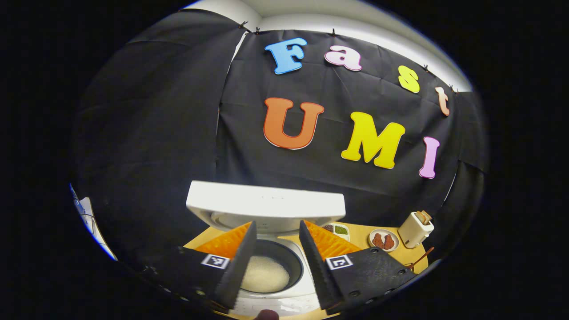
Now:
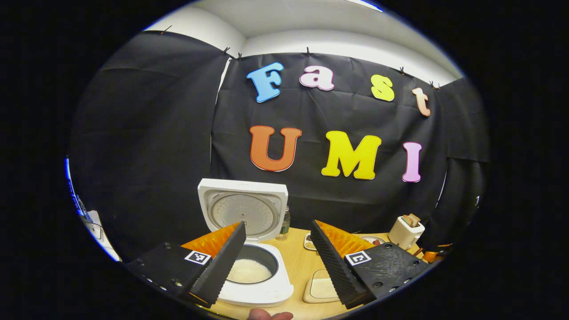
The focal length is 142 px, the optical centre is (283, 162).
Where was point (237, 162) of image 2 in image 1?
[248, 136]
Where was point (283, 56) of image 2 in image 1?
[307, 34]
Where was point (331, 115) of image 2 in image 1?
[357, 96]
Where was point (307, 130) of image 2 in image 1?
[330, 108]
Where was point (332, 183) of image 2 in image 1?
[350, 168]
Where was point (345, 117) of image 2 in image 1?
[372, 100]
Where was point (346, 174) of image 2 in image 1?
[367, 160]
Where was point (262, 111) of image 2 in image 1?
[281, 84]
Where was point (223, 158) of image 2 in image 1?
[231, 131]
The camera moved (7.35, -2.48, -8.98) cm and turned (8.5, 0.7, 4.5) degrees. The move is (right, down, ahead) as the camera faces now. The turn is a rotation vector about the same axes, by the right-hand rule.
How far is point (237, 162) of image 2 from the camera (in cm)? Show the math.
Same point in image 1: (248, 136)
Lens distortion: small
Without the rotation = (248, 136) rotated by (-8.5, -0.7, -4.5) degrees = (246, 160)
Disparity in x = 246 - 237 = 9 px, too small to triangulate
Depth ~ 82.9 cm
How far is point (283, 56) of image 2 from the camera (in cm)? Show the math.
Same point in image 1: (307, 34)
Lens distortion: too large to triangulate
Depth ~ 73.9 cm
